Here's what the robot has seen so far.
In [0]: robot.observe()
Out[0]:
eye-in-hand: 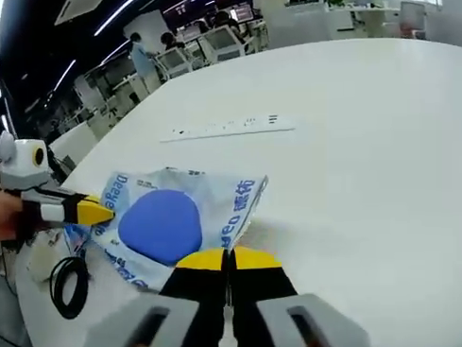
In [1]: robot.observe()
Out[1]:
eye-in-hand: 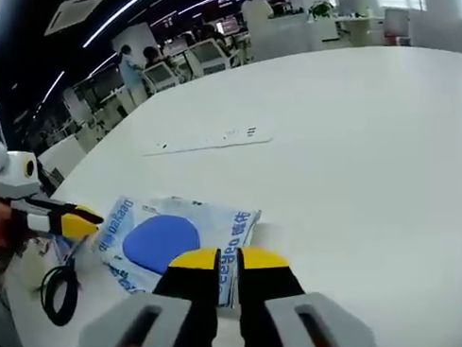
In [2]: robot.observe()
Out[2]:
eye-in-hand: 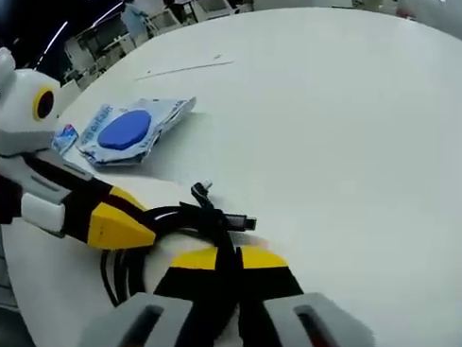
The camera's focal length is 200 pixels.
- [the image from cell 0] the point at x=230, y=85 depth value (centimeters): 52.9
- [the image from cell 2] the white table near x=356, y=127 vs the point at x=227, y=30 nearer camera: white table near x=356, y=127
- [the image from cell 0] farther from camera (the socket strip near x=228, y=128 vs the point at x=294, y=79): point at x=294, y=79
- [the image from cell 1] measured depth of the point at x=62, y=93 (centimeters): 363.0
